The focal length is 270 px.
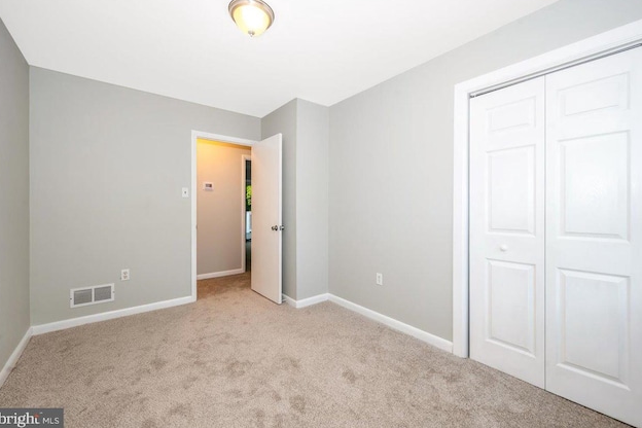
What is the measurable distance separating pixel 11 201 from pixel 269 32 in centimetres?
233

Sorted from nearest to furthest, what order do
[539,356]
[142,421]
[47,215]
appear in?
[142,421]
[539,356]
[47,215]

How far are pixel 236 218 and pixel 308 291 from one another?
7.58ft

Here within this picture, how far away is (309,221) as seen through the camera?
11.1ft

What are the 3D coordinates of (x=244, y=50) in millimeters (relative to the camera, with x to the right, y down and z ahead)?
(-635, -1356, 2270)

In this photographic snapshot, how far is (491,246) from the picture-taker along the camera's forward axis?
80.4 inches

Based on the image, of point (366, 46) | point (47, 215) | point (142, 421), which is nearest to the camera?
point (142, 421)

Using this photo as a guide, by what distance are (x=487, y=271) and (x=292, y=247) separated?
2041mm

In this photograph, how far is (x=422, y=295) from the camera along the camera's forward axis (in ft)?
8.05

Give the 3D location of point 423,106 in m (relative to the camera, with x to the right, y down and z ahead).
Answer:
(0.91, -0.95, 2.42)

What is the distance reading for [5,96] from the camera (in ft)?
6.51

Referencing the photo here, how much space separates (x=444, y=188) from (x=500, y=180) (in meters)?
0.40

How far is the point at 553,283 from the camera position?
1.75 meters

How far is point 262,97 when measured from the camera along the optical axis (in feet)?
10.6

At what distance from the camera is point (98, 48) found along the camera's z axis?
225cm

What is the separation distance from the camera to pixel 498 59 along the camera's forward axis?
195cm

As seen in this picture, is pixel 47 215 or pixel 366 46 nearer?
pixel 366 46

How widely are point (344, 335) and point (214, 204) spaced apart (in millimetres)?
3288

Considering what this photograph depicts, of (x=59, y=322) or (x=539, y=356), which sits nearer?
(x=539, y=356)

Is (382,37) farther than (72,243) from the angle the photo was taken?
No

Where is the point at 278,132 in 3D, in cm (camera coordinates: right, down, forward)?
(-56, -107, 359)

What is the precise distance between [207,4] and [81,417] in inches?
100

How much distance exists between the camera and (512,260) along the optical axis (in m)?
1.93
